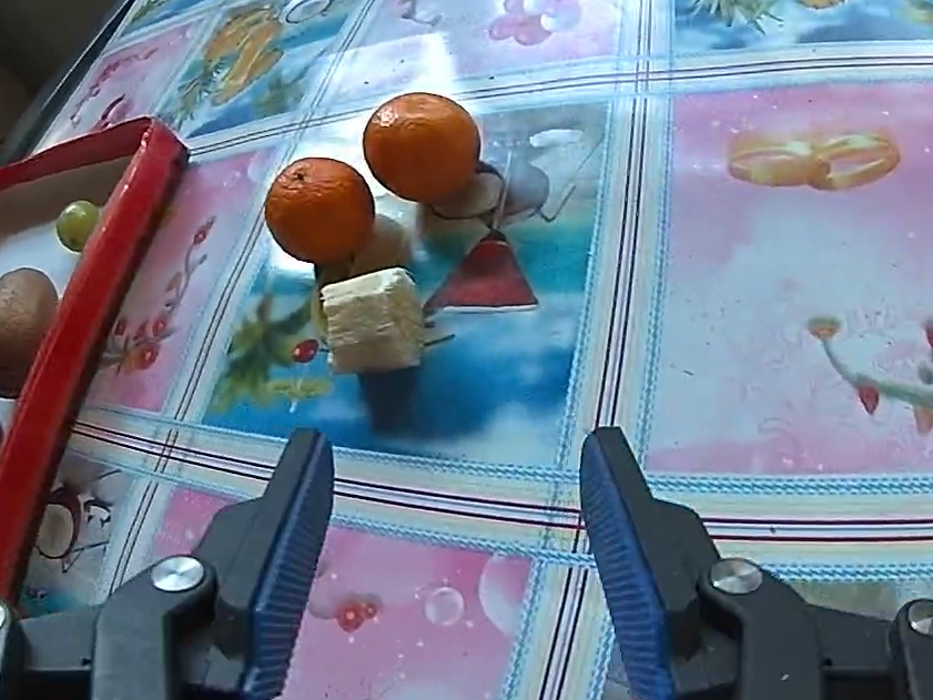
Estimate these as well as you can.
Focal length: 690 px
**in terms of distance from the camera, is the tray near column 87, row 163 farther or closer than the orange near column 419, row 143?**
farther

**The orange near column 419, row 143 doesn't move. Which way, right or left, does the kiwi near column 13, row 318 need to travel in the image to reach it?**
right

**Quick one: in the image, is the kiwi down or up from the tray near column 87, row 163?**
down

**Which way across the photo must the tray near column 87, row 163 be dragged so that it reaches the orange near column 419, row 143? Answer right or left.**
right

